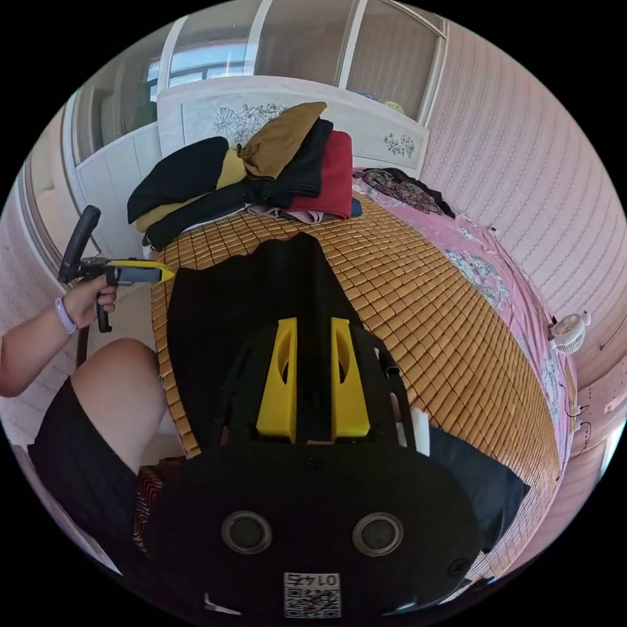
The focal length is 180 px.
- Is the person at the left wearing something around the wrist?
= Yes, there is a band around the wrist.
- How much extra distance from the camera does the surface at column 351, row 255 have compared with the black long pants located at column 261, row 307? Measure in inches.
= 5.3
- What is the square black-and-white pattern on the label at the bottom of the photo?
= It is a QR code.
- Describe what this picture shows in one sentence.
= A fisheye view from a gripper with yellow jaws shows a bed with a woven tan mat, a pile of folded clothes and dark fabric laid out, while a person at the left holds another gripper.
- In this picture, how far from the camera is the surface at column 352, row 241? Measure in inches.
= 17.3
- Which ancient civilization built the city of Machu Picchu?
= The Inca
